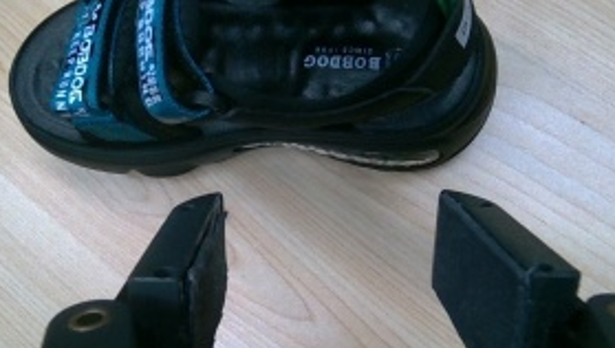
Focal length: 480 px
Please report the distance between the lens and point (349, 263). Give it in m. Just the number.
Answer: 0.196
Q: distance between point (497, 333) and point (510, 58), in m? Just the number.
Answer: 0.158
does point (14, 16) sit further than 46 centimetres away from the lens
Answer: No
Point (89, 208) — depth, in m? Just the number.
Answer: 0.214
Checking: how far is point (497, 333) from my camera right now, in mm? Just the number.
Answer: 78
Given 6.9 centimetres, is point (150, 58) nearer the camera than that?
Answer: No
